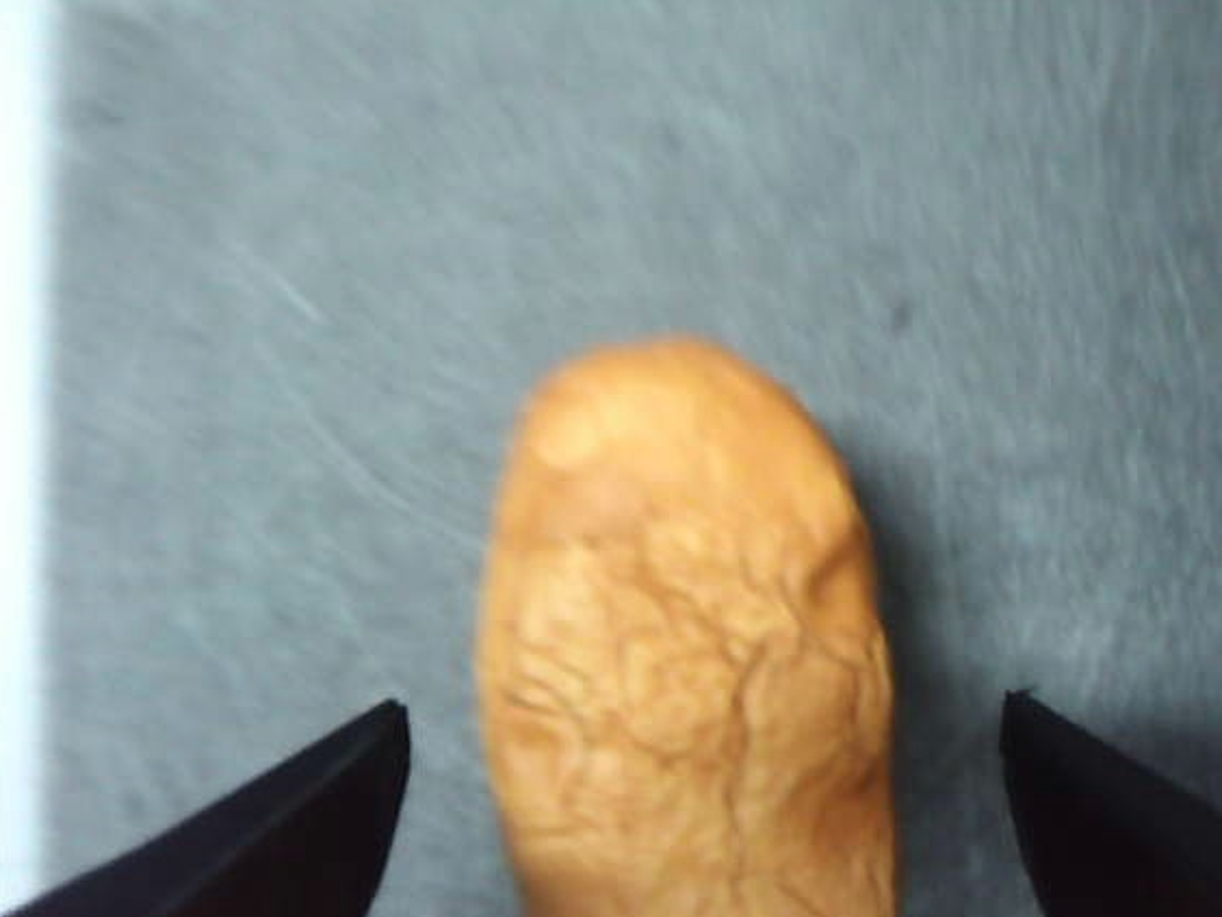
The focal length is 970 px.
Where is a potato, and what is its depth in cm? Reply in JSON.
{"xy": [687, 694], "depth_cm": 11.2}
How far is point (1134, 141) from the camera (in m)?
0.167
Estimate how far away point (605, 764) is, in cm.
11.1
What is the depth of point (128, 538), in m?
0.162
